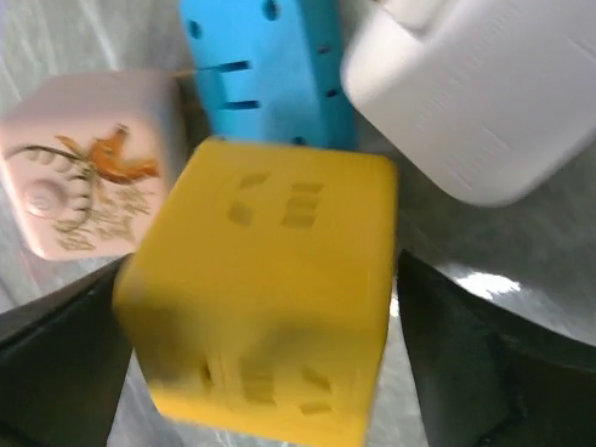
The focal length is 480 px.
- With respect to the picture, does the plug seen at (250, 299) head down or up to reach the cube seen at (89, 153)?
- up
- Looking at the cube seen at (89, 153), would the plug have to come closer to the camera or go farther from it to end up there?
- farther
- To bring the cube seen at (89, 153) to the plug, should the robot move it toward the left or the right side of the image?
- right
